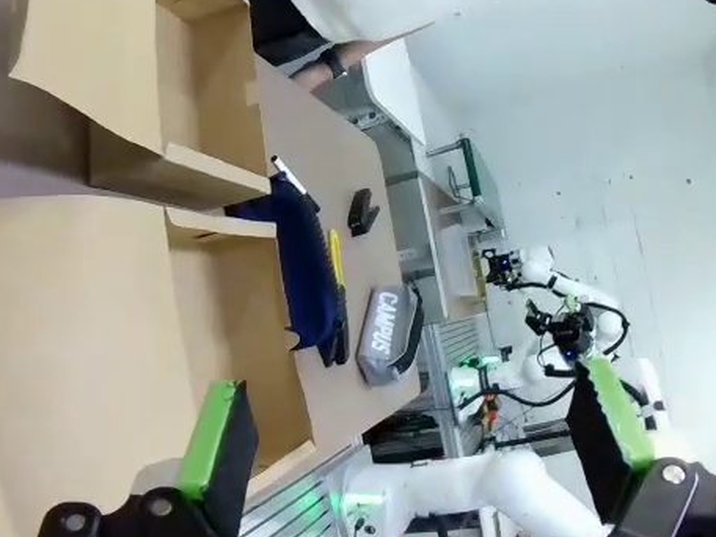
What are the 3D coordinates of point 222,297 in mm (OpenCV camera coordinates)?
(-148, 32, 610)

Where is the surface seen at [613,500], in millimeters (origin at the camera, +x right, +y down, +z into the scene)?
(52, 48, 103)

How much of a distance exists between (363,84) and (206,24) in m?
0.843

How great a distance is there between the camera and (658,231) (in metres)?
2.995

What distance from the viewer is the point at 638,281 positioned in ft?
9.909

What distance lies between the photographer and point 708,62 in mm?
2916

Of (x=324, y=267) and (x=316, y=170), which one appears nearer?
(x=324, y=267)

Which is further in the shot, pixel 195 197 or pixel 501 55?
pixel 501 55

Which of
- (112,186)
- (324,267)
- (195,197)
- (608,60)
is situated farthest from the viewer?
(608,60)

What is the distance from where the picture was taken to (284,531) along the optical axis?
0.872m

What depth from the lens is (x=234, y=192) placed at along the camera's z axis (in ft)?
1.838

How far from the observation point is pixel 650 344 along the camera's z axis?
2978 millimetres

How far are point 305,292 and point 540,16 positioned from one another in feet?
8.168

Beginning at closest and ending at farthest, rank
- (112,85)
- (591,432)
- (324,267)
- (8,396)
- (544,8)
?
(591,432), (8,396), (112,85), (324,267), (544,8)

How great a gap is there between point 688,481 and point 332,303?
63.9cm

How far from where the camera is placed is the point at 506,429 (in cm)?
269.0

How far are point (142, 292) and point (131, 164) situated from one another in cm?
12.1

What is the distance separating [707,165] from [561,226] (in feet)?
3.259

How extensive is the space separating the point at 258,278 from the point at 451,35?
252.5cm

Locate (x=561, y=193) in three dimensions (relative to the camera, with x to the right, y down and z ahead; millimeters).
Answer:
(1201, -435, 3206)

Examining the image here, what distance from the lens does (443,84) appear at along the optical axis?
124.61 inches

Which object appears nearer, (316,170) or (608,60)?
(316,170)

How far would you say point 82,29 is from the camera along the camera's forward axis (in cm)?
31.8
